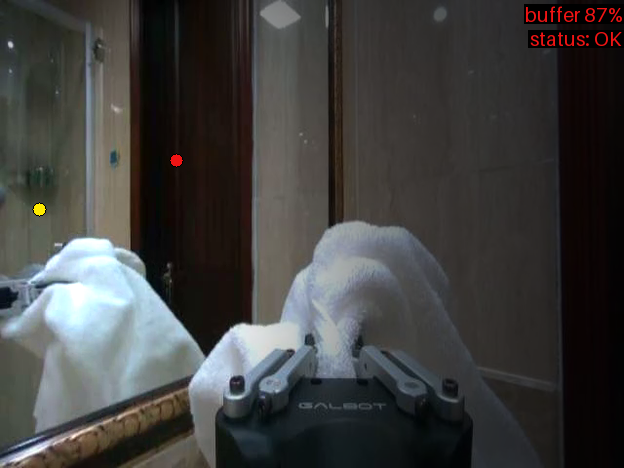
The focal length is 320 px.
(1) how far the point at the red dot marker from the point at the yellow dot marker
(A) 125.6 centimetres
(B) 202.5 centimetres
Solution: A
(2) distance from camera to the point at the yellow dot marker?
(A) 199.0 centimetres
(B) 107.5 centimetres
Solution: A
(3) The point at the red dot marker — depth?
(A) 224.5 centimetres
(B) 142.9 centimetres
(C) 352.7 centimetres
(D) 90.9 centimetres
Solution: B
